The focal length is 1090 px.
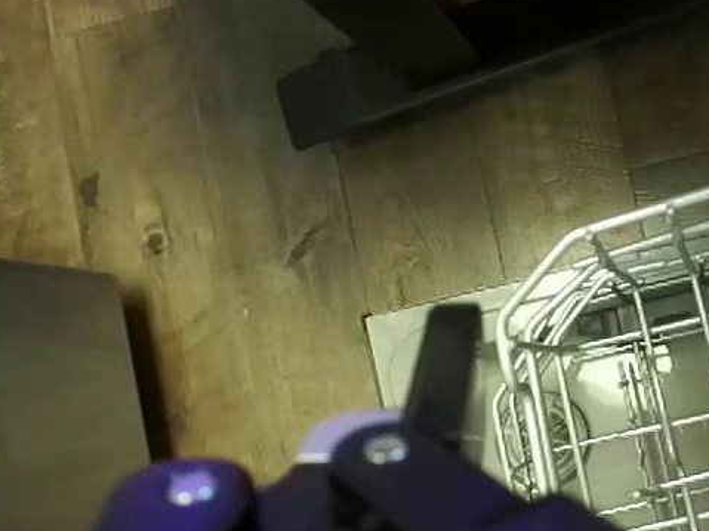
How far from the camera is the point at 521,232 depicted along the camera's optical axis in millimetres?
1171

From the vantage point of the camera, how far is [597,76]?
1154 mm

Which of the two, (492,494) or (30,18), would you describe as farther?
(30,18)

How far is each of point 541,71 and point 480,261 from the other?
21.9 centimetres

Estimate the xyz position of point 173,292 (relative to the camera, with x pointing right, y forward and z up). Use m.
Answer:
(-0.194, 1.288, -0.029)

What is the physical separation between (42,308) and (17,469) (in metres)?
0.166

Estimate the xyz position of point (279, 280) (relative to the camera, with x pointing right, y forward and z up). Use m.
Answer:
(-0.078, 1.251, -0.016)

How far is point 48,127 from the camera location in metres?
1.355

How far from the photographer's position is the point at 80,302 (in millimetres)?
1155

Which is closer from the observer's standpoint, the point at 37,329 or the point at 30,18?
the point at 37,329

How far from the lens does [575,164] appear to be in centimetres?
115.7

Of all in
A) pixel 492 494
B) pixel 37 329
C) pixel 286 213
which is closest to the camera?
pixel 492 494

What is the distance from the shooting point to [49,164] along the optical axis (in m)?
1.350

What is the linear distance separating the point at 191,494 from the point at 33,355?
986 mm

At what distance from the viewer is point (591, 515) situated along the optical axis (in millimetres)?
95

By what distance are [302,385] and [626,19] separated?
1.736ft

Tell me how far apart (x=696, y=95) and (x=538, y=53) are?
0.184 m

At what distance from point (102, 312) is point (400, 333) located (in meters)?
0.346

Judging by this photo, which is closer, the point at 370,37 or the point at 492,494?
the point at 492,494

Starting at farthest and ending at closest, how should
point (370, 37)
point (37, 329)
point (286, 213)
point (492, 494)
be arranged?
point (286, 213), point (37, 329), point (370, 37), point (492, 494)

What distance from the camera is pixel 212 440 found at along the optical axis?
126.1 cm

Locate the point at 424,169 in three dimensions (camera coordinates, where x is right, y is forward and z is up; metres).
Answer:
(0.079, 1.210, 0.107)

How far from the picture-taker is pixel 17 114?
1.370m
